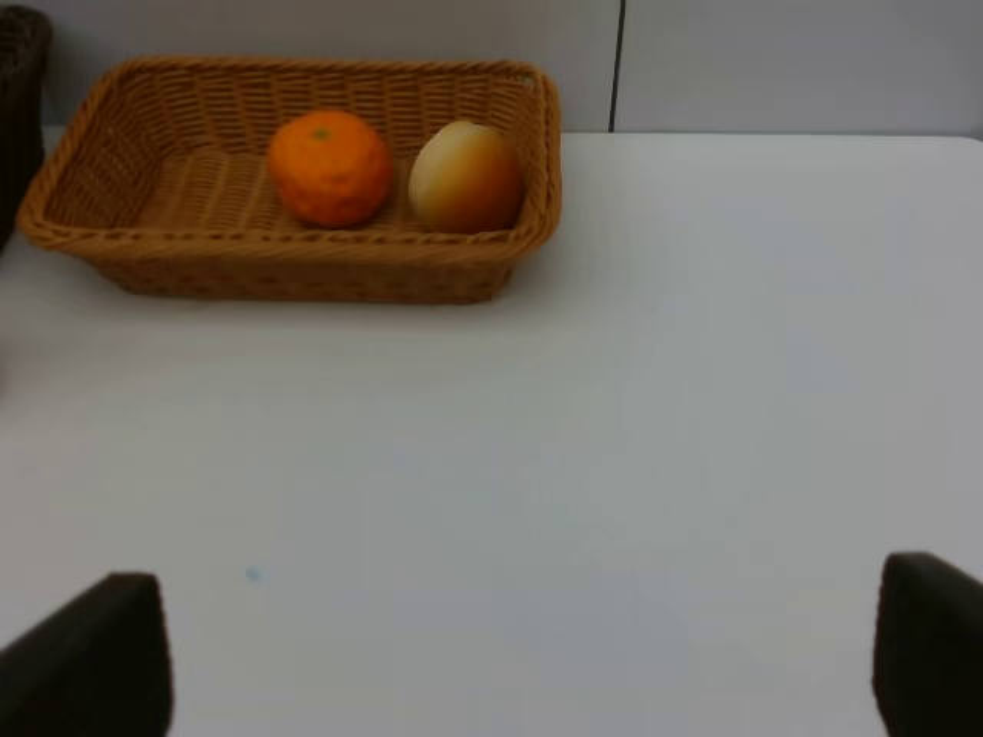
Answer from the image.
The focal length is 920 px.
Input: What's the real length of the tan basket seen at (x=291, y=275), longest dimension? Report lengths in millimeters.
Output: 301 mm, roughly.
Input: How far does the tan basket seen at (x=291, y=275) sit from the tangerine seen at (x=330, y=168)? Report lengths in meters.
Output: Straight line: 0.075 m.
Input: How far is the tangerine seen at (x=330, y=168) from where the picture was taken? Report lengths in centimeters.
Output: About 55.6 cm.
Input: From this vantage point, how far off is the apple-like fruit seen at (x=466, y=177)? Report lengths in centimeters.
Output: Somewhere near 52.5 cm.
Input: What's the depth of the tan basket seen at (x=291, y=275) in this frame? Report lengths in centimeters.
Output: 52.9 cm, roughly.
